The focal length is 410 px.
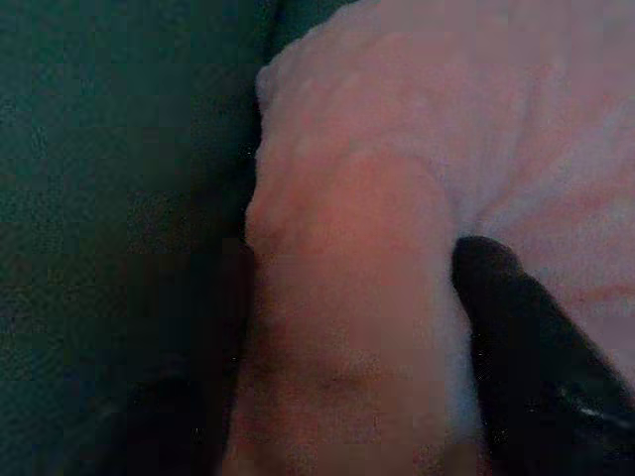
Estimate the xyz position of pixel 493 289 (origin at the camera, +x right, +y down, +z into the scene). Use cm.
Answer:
(3.1, 0.9, 7.3)

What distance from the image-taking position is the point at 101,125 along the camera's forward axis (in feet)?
0.344

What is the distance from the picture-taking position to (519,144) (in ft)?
0.335

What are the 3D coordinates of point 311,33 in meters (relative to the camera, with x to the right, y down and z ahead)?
(-0.004, -0.086, 0.167)

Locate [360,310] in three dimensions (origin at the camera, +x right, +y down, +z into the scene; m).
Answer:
(0.007, 0.013, 0.074)

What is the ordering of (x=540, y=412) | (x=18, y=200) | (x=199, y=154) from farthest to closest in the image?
(x=199, y=154), (x=18, y=200), (x=540, y=412)

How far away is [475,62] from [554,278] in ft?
0.196

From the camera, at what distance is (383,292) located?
0.241 ft

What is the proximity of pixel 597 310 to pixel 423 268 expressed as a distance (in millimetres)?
51

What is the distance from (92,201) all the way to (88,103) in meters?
0.027

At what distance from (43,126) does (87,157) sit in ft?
0.037

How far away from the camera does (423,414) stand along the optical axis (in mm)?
61

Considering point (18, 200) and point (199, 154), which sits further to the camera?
point (199, 154)

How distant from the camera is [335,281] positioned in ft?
0.257

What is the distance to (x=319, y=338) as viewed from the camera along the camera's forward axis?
0.077m

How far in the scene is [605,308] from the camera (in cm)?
9.3

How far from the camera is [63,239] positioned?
9.5cm

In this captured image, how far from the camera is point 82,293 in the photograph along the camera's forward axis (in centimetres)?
9.6

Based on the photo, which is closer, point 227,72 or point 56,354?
point 56,354

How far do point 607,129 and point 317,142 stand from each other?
0.076 metres

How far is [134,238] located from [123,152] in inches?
0.94

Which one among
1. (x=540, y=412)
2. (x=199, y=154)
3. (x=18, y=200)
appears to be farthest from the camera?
(x=199, y=154)

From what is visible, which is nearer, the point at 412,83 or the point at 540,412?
the point at 540,412
